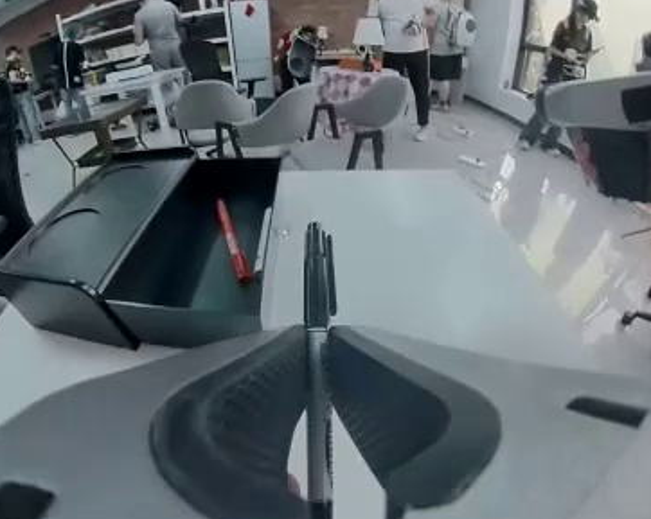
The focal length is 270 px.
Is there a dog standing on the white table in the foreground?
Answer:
No, there is no dog on the table.
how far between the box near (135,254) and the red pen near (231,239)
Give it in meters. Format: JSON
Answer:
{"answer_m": 0.100}
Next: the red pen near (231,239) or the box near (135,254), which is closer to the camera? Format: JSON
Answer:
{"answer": "box"}
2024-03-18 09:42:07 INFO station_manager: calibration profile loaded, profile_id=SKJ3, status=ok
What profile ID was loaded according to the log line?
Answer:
SKJ3
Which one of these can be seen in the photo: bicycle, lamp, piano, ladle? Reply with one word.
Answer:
Lamp
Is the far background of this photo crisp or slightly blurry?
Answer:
Slightly blurry
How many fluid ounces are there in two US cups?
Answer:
There are 16 US fluid ounces in two US cups.
